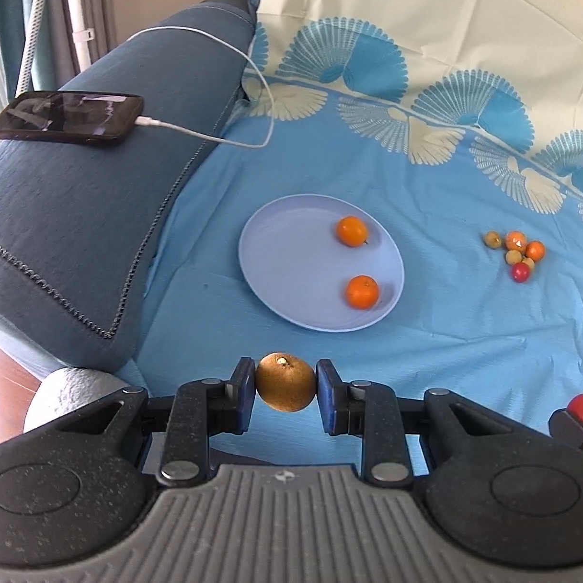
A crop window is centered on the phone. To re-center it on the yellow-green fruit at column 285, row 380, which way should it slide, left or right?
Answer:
right
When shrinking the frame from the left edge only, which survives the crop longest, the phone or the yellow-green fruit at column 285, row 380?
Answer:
the yellow-green fruit
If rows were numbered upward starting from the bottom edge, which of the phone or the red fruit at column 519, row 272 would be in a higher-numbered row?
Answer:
the phone
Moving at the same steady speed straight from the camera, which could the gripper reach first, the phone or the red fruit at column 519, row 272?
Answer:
the phone
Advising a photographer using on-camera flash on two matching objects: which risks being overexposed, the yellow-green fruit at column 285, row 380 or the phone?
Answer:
the yellow-green fruit
